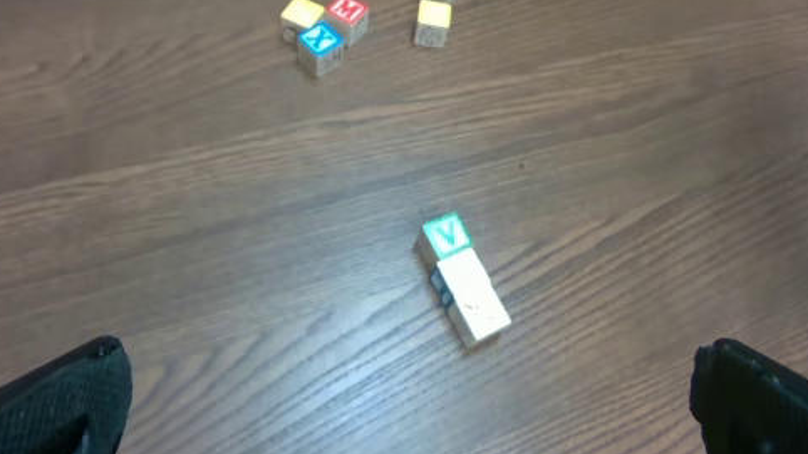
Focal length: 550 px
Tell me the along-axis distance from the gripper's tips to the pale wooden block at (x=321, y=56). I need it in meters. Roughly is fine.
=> About 0.39 m.
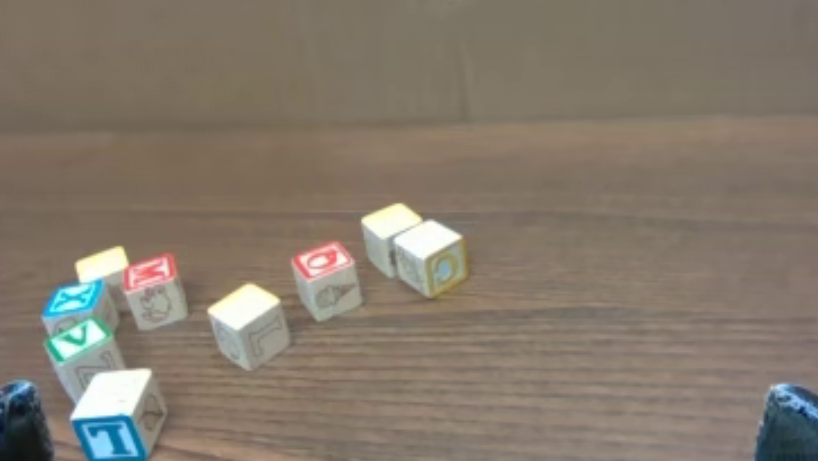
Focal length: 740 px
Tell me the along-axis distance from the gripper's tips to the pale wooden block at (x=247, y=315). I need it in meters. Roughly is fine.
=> About 0.25 m.
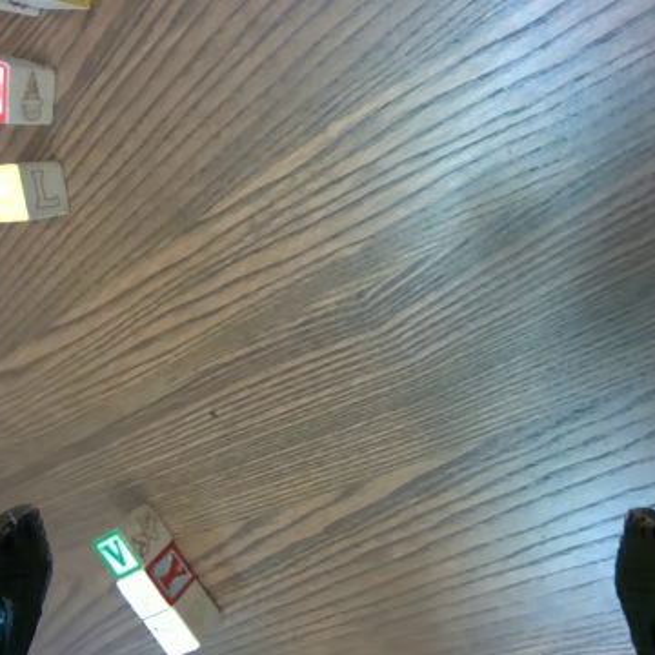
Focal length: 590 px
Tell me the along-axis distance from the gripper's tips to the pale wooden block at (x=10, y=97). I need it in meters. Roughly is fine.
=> About 0.25 m.
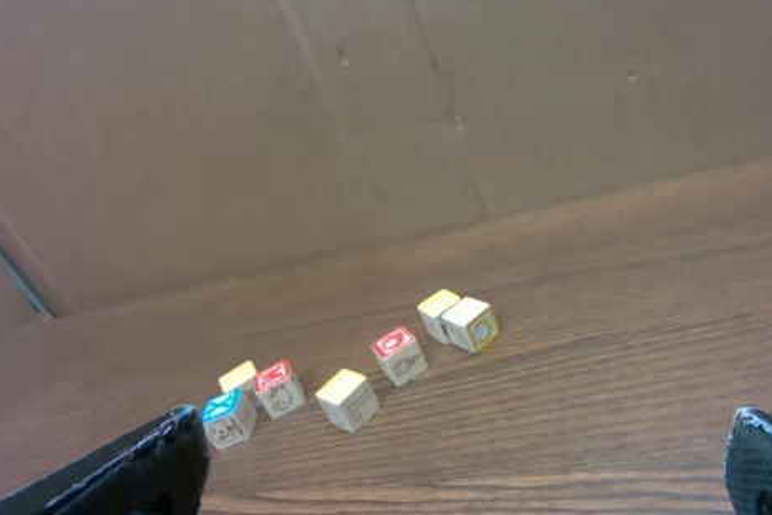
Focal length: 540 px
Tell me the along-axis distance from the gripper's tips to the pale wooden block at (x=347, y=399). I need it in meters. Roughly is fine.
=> About 0.23 m.
